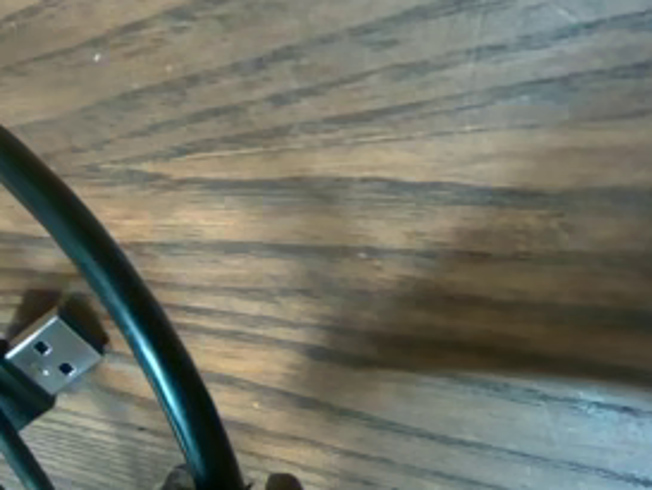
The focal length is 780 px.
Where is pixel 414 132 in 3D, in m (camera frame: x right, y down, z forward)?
(0.009, -0.012, 0.085)

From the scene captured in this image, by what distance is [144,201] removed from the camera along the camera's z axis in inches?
4.48

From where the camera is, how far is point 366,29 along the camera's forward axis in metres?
0.08

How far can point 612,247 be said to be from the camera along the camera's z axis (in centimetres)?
8.0

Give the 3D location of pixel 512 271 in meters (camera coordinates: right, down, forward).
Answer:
(0.020, 0.003, 0.087)

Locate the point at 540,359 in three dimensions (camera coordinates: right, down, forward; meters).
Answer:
(0.024, 0.013, 0.091)

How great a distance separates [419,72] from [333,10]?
0.46 inches

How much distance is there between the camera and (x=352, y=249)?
98 millimetres

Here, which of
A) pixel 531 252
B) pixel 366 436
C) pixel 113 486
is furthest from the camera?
pixel 113 486

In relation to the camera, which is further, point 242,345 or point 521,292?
point 242,345

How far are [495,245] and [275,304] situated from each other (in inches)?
1.39

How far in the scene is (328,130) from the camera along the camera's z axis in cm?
9.1

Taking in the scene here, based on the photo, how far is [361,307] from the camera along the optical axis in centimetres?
10.1

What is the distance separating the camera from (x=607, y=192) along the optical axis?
0.255 ft

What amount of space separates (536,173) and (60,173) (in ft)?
0.25

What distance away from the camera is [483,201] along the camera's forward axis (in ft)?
0.28

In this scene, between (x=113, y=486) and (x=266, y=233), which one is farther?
(x=113, y=486)

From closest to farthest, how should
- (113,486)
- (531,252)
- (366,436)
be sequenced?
(531,252) < (366,436) < (113,486)

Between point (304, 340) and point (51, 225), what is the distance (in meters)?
0.04

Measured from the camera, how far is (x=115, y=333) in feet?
0.44

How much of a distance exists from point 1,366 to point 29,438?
0.05m

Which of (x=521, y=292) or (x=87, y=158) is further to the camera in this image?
(x=87, y=158)

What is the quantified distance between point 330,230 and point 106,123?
3.8cm
